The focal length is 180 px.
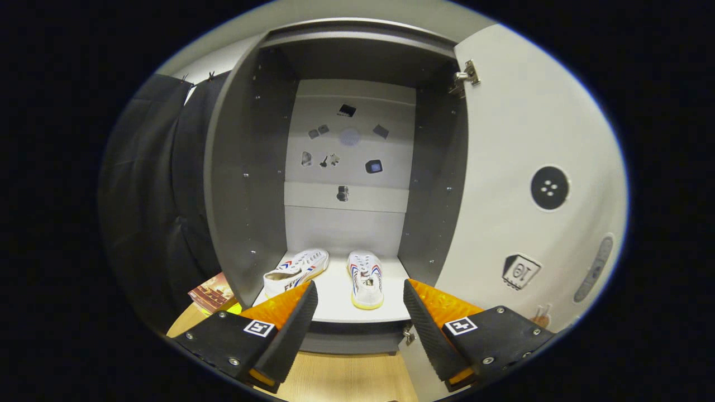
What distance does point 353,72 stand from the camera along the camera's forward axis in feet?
1.187

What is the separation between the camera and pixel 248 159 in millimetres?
270

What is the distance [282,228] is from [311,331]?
0.351 m

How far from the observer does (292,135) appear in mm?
450

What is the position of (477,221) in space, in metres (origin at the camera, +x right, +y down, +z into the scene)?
(0.140, 0.018, 0.192)

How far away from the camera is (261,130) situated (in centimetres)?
29.2

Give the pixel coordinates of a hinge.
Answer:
(466, 75)

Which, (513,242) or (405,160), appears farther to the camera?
(405,160)

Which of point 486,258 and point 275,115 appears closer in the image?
point 486,258

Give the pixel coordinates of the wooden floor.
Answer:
(341,379)

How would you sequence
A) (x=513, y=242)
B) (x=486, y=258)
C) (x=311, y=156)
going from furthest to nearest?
(x=311, y=156), (x=486, y=258), (x=513, y=242)

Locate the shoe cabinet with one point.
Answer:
[346, 167]

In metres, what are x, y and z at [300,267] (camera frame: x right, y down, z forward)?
(-0.128, 0.139, 0.346)

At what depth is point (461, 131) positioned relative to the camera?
238 mm

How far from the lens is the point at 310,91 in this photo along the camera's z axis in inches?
16.53

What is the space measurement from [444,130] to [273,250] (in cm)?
48.8

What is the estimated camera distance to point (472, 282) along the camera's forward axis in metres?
0.178

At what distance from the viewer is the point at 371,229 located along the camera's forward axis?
522mm

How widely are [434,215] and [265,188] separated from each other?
35.6 centimetres

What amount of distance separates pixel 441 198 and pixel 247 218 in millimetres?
356
